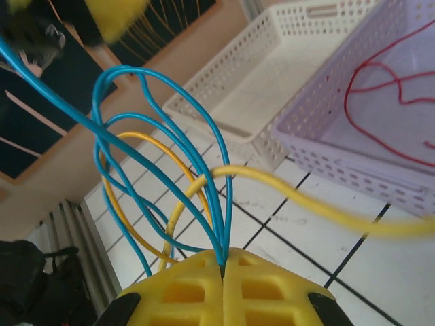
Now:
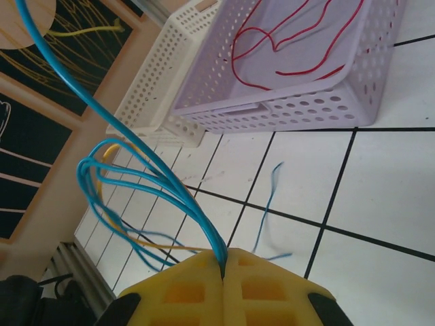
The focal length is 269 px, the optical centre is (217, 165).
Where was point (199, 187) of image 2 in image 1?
[266, 224]
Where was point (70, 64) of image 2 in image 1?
[141, 15]
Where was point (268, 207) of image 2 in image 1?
[369, 299]
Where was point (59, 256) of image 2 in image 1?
[60, 215]
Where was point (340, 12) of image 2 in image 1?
out of view
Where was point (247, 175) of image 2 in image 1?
[341, 242]
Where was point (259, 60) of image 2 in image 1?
[377, 104]
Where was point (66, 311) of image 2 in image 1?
[66, 298]
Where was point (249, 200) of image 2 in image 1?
[339, 274]
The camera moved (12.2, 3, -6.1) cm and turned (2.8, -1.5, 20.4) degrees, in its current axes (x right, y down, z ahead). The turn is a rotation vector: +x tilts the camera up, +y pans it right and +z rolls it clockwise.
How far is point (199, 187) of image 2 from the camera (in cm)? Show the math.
Match in image 1: (266, 224)
Lens distortion: small
Corrected for the turn = (266, 224) rotated by (-2.8, 1.5, -20.4) degrees = (294, 216)
Disparity in x = 294 - 199 = 95 px
Pixels from centre = 294 - 217 = 77 px
Depth = (focal length * move right - pixels from centre * move ahead) / disparity = (269 * 12.2 - 77 * (-6.1)) / 95 = (3281.8 - (-469.7)) / 95 = 3751.5 / 95 = 39.5 cm
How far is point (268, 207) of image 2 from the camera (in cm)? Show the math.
Match in image 1: (369, 299)
Lens distortion: small
Corrected for the turn = (369, 299) rotated by (-2.8, 1.5, -20.4) degrees = (423, 252)
Disparity in x = 423 - 268 = 155 px
Pixels from centre = 423 - 217 = 206 px
Depth = (focal length * move right - pixels from centre * move ahead) / disparity = (269 * 12.2 - 206 * (-6.1)) / 155 = (3281.8 - (-1256.6)) / 155 = 4538.4 / 155 = 29.3 cm
